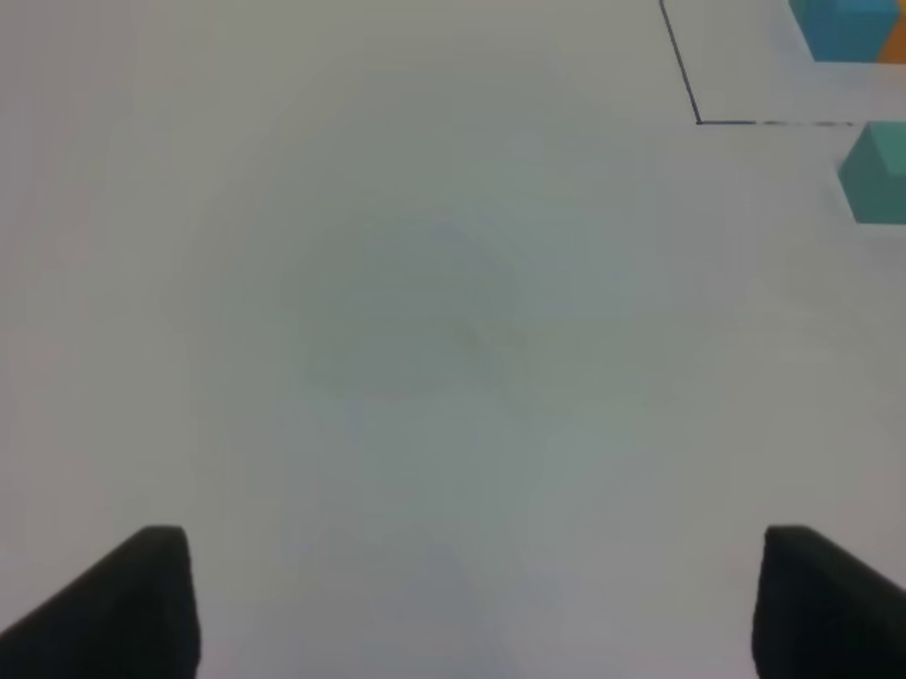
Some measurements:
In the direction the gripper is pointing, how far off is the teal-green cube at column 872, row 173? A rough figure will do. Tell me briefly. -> About 0.37 meters, forward only.
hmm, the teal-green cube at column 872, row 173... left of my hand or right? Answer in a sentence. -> That's right.
